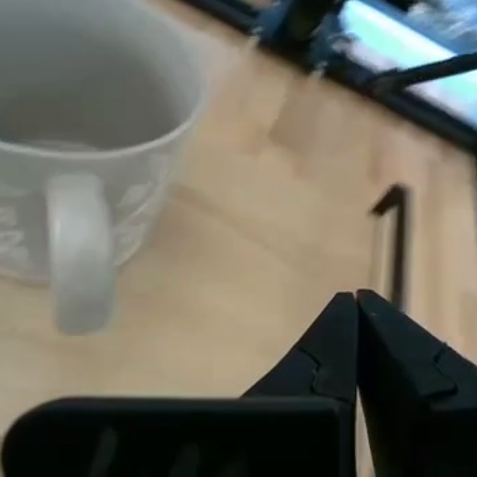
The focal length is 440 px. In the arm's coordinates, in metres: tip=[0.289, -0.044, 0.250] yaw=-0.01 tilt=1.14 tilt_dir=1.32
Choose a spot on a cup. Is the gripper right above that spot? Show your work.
Cup: at (35, 83)
Where the gripper would land: (207, 442)
Error right in the image ≈ -0.119 m
Error up in the image ≈ 0.137 m
Image right, in the arm's axes = (cos(yaw), sin(yaw)) = (cos(-0.01), sin(-0.01)) = (1.000, -0.010)
Image up, in the arm's axes = (-sin(yaw), cos(yaw)) = (0.010, 1.000)
Move = error right * image right + error up * image up = -0.119 * (1.000, -0.010) + 0.137 * (0.010, 1.000) = (-0.118, 0.138) m
Target = tip + move = (0.289, -0.044) + (-0.118, 0.138) = (0.171, 0.094) m
Distance to move = sqrt((-0.118)^2 + 0.138^2) = 0.182 m
Lined up (within 0.02 m)? 0.182 >= 0.02, so no
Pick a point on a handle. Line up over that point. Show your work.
Handle: at (77, 212)
Where the gripper would land: (207, 442)
Error right in the image ≈ -0.070 m
Error up in the image ≈ 0.032 m
Image right, in the arm's axes = (cos(yaw), sin(yaw)) = (cos(-0.01), sin(-0.01)) = (1.000, -0.010)
Image up, in the arm's axes = (-sin(yaw), cos(yaw)) = (0.010, 1.000)
Move = error right * image right + error up * image up = -0.070 * (1.000, -0.010) + 0.032 * (0.010, 1.000) = (-0.070, 0.033) m
Target = tip + move = (0.289, -0.044) + (-0.070, 0.033) = (0.219, -0.011) m
Distance to move = sqrt((-0.070)^2 + 0.033^2) = 0.077 m
Lined up before moving (within 0.02 m)? 0.077 >= 0.02, so no
